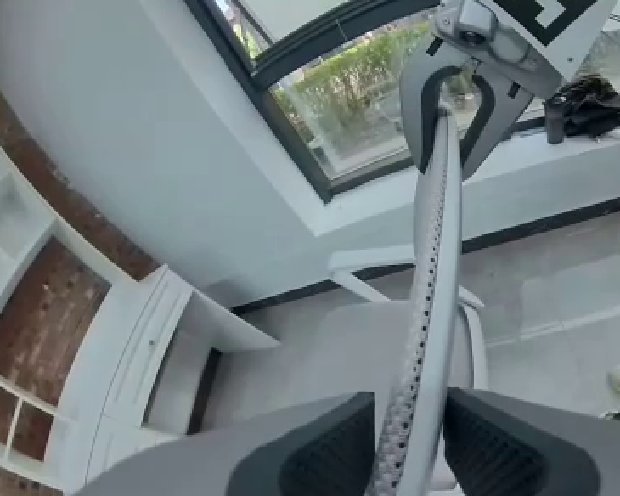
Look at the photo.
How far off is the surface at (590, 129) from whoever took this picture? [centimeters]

53

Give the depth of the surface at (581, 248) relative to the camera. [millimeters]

659

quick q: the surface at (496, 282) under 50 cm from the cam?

no

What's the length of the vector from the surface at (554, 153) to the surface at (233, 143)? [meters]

1.20

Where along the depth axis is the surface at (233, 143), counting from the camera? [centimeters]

96

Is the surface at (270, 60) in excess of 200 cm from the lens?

no

